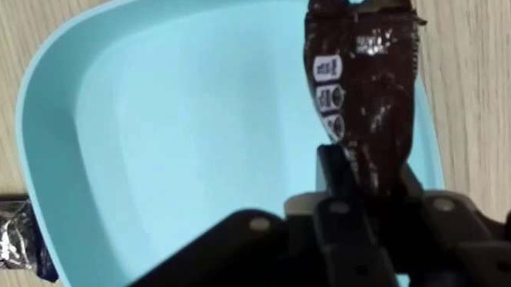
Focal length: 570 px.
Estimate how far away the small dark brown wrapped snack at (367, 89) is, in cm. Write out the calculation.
Physical size ≈ 2.6 cm
Edges: (308, 83), (414, 95)
Size in the image = √((414 − 308)² + (95 − 83)²) = 107 px
Depth = focal length × physical size ÷ size in the image = 570 × 2.6 ÷ 107 = 13.9 cm
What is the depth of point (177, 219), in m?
0.299
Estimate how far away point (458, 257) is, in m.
0.103
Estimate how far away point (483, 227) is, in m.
0.123
